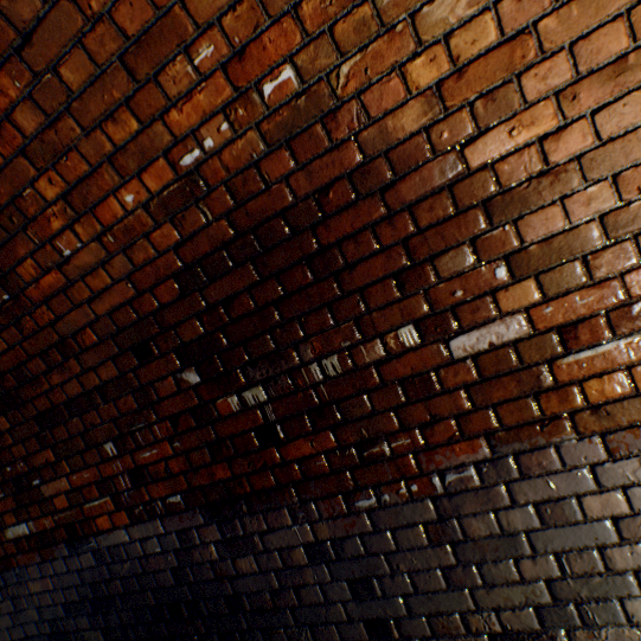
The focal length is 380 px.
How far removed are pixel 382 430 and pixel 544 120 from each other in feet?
3.74

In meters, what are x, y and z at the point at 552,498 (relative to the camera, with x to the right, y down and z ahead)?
(0.80, 0.61, 1.25)

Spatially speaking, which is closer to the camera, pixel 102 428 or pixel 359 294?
pixel 359 294

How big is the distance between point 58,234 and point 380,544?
185 cm

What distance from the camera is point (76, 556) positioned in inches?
88.7

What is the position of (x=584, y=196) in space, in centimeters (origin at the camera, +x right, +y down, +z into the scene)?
(78, -36, 110)

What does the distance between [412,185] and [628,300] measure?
29.1 inches

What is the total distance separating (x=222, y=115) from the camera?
1285 mm

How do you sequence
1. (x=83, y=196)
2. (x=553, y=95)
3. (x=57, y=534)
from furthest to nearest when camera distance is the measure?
1. (x=57, y=534)
2. (x=83, y=196)
3. (x=553, y=95)

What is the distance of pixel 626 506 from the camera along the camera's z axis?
1.18 m

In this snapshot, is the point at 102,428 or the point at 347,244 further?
the point at 102,428

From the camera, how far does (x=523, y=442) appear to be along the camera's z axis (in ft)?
4.17

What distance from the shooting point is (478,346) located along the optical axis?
1.28 metres

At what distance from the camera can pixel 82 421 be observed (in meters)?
2.03

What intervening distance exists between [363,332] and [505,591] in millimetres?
1088

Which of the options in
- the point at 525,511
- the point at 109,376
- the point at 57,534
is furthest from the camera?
the point at 57,534

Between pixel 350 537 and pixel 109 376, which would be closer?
pixel 350 537

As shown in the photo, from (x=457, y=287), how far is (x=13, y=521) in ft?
9.89

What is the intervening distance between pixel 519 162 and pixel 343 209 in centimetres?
56

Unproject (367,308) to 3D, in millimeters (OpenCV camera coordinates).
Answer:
(177, -41, 1390)

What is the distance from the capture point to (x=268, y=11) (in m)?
1.12

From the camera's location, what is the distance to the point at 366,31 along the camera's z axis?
1105mm

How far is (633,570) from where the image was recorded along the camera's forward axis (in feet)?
3.89
